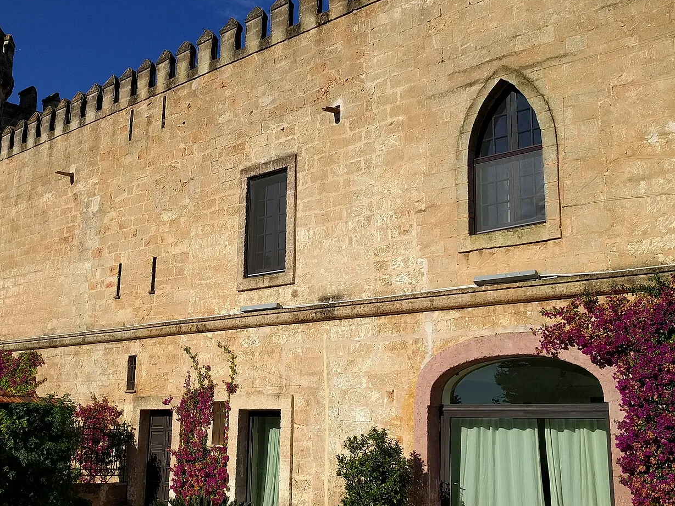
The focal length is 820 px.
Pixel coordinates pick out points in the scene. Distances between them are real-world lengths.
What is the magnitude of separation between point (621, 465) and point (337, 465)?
4.00 metres

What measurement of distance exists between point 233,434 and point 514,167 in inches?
237

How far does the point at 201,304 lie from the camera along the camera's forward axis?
14036mm

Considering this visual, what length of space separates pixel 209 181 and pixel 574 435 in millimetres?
7765

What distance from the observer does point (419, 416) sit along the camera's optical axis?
10552 mm

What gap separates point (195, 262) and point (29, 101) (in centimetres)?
1009

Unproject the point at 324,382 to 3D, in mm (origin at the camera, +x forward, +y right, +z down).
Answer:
(11812, -196, 1857)

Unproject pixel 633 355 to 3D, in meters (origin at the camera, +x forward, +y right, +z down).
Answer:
(8.80, 3.07, 1.06)

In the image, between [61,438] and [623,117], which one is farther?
[61,438]

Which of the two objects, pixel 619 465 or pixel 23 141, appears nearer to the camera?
pixel 619 465

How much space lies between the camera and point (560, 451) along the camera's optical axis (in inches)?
378

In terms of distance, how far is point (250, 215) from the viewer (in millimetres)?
13758

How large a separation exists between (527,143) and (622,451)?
3.94m

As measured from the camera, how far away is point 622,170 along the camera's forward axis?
9545 millimetres

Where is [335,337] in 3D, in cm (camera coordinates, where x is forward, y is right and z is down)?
(1183, -4, 121)

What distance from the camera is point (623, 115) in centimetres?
964

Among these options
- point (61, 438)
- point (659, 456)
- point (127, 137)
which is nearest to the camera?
point (659, 456)

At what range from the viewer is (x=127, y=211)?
15965 mm

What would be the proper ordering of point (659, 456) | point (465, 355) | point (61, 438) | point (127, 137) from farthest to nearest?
point (127, 137) → point (61, 438) → point (465, 355) → point (659, 456)

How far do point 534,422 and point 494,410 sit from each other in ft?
1.69

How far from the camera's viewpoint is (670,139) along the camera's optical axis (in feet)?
30.4

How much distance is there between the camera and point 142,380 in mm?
14633

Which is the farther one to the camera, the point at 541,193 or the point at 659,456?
the point at 541,193
